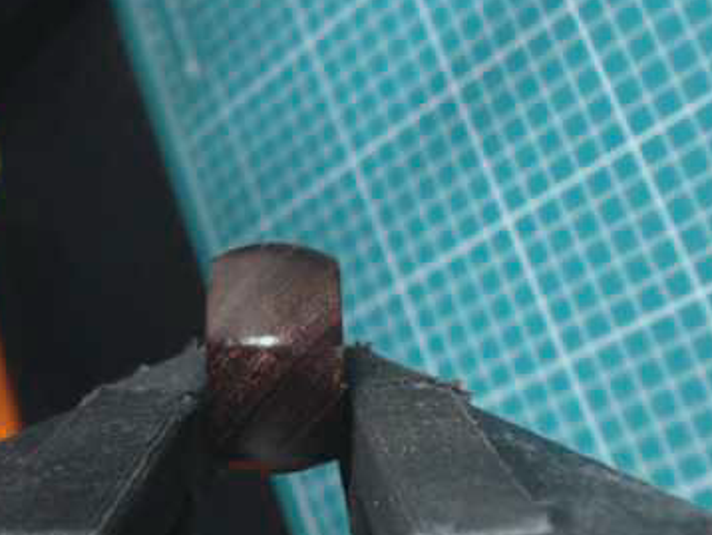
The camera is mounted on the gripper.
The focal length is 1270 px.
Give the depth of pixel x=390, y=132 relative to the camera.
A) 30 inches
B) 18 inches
B
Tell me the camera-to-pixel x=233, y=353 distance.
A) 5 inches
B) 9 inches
A
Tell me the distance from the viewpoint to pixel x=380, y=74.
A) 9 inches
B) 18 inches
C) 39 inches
B
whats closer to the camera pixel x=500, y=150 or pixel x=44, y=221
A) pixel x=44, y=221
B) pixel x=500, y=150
B
